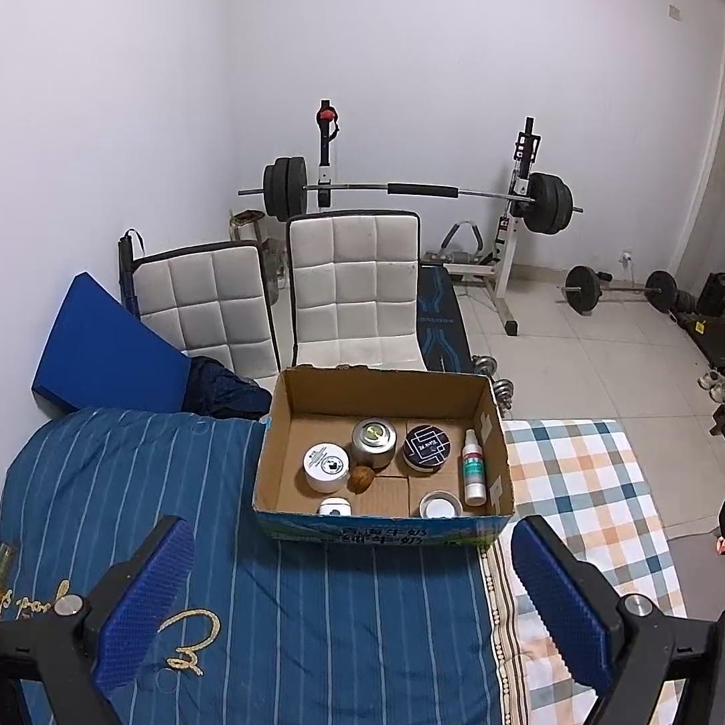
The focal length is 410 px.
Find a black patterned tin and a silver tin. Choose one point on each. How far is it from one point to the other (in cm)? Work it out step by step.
Black patterned tin: pixel (426, 446), depth ~ 61.1 cm
Silver tin: pixel (375, 442), depth ~ 59.7 cm
Gap across the image ~ 8.0 cm
Depth gap = 61.1 - 59.7 = 1.4 cm
Straight-line distance = sqrt(gap across the image**2 + depth gap**2) = sqrt(8.0**2 + 1.4**2) = 8.1 cm
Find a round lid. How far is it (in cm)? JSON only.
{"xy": [440, 503], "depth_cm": 55.2}
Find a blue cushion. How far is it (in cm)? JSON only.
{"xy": [107, 348], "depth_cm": 77.9}
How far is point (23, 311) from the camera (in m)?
0.567
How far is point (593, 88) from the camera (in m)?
1.374
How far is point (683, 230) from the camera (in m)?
1.943
